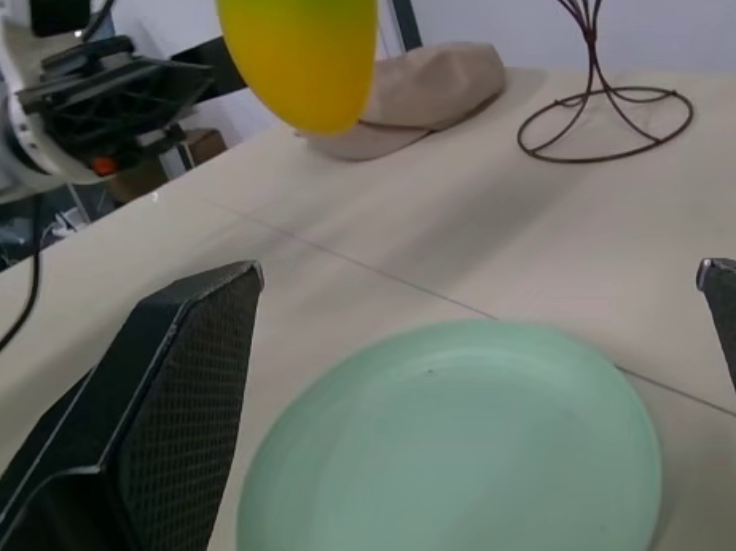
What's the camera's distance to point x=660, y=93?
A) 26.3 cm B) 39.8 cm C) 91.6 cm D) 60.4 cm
D)

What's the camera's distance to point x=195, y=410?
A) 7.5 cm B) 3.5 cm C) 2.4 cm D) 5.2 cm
A)

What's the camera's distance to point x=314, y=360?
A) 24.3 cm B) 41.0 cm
B)

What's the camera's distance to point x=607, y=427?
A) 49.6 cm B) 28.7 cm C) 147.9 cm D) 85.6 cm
B)

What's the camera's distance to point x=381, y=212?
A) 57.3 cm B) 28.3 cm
A)

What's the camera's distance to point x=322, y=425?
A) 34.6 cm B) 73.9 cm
A)

